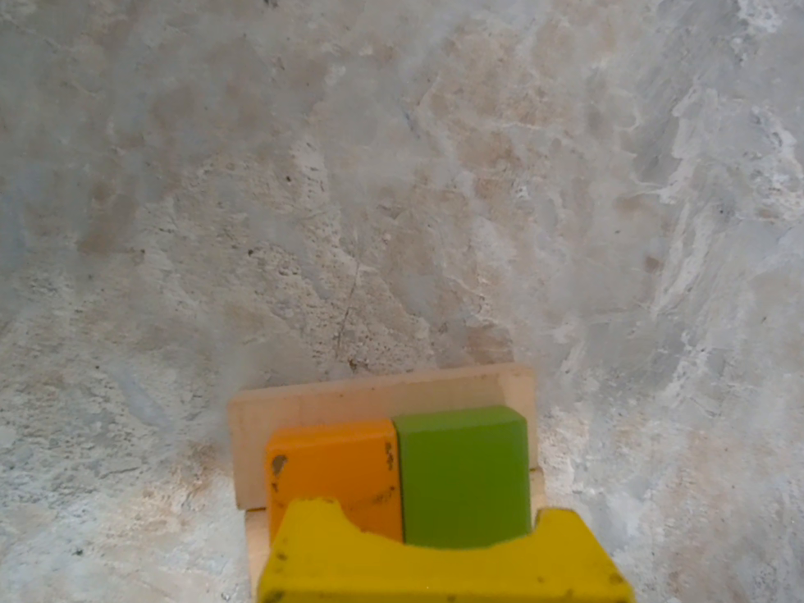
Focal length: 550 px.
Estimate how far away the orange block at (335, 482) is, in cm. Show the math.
Physical span ≈ 2.8 cm
Edges: (268, 486), (398, 480)
Apparent span = √((398 − 268)² + (486 − 480)²) = 130 px
Depth = focal length × physical span / apparent span = 550 × 2.8 / 130 = 11.8 cm
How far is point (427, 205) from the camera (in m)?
0.147
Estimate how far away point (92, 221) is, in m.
0.133
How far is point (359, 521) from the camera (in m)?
0.121
